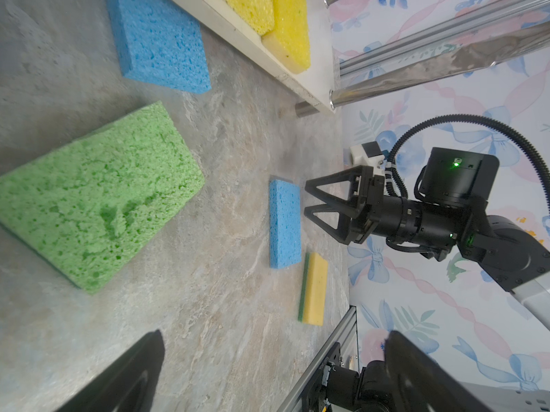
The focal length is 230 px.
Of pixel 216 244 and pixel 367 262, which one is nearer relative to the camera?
pixel 216 244

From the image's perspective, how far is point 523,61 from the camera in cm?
56.4

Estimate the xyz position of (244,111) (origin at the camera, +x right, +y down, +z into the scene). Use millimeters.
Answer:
(-39, -113, 298)

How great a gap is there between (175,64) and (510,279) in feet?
1.361

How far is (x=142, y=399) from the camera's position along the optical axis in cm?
7.9

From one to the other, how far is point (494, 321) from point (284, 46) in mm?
752

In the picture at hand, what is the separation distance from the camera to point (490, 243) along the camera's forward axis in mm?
268

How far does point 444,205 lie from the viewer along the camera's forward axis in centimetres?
30.1

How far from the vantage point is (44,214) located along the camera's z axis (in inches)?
4.65

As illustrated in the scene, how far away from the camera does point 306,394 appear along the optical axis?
0.389 m

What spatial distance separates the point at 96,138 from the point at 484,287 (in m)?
0.805

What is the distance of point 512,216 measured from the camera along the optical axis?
55.8cm

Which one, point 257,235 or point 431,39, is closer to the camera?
point 257,235

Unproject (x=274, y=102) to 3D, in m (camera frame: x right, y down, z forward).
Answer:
(0.000, -0.152, 0.366)

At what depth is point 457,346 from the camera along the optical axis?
23.73 inches

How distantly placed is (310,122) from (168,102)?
0.344 meters

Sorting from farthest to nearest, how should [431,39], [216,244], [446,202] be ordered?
[431,39] > [446,202] > [216,244]

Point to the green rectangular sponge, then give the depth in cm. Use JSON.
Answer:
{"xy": [91, 199], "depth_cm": 13.6}
